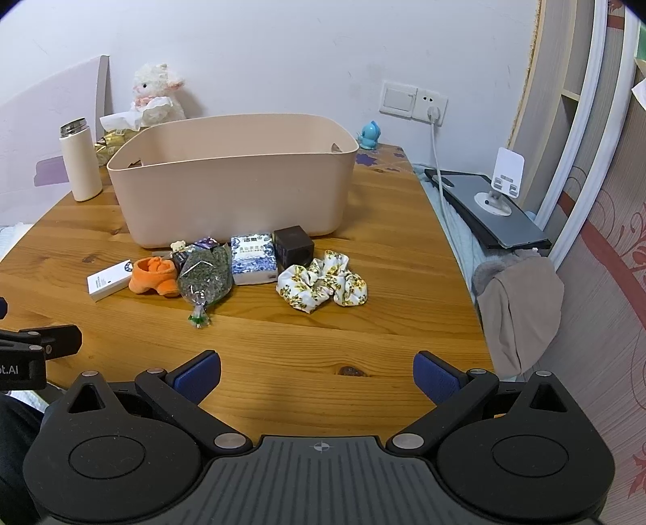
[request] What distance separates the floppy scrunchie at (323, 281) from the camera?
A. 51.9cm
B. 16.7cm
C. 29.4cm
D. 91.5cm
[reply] C
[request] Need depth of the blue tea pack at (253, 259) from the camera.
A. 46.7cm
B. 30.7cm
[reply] B
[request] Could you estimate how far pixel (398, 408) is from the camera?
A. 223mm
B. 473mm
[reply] A
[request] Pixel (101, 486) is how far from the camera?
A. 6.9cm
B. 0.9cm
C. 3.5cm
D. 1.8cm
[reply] C
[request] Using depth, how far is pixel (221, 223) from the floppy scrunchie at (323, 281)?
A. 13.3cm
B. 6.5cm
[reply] A
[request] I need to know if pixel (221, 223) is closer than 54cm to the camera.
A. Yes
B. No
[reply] A
